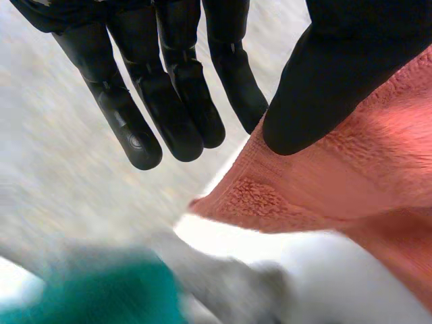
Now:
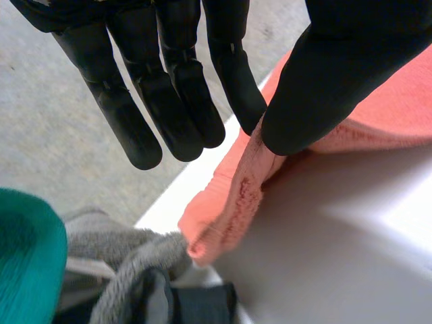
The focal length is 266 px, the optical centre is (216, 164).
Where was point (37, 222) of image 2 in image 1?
[148, 279]
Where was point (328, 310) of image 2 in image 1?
out of view
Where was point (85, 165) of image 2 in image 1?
[126, 169]
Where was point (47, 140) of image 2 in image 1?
[88, 145]
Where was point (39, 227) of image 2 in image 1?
[150, 284]
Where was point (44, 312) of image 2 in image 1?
out of view
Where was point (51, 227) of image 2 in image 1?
[165, 284]
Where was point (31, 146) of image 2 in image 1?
[73, 152]
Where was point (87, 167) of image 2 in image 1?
[128, 170]
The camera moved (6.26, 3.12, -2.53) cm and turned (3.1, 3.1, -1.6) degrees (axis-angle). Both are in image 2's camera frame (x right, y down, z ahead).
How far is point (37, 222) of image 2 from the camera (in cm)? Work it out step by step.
Same point in image 1: (148, 279)
Lens distortion: small
Without the rotation = (148, 279) rotated by (-3.1, -3.1, 1.6) degrees = (127, 296)
Shift in x = 127 - 37 = 90 px
Pixels from centre = 127 - 216 = -89 px
Depth = (focal length * move right - pixels from centre * move ahead) / shift = (266 * 6.26 - (-89) * (-2.53)) / 90 = (1665.16 - 225.17) / 90 = 1439.99 / 90 = 16.0 cm
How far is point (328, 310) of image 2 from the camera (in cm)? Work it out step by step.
Same point in image 1: out of view, so can't triangulate
Estimated depth: about 15.6 cm
